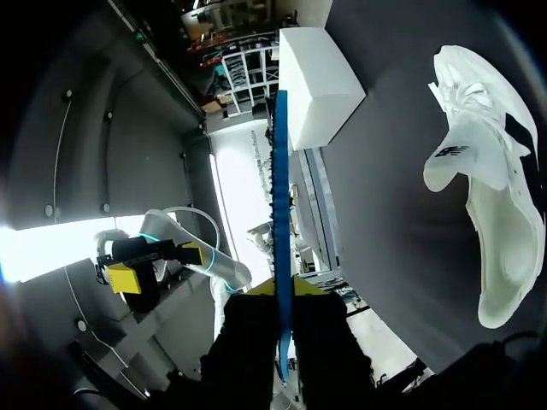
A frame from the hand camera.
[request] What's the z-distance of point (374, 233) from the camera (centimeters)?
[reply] Point (374, 233) has a depth from the camera of 48.6 cm.
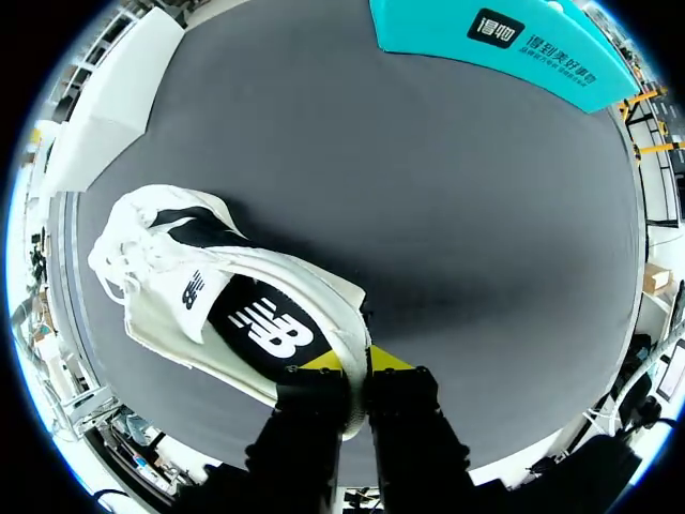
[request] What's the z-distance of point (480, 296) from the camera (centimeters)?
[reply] Point (480, 296) has a depth from the camera of 21.2 cm.
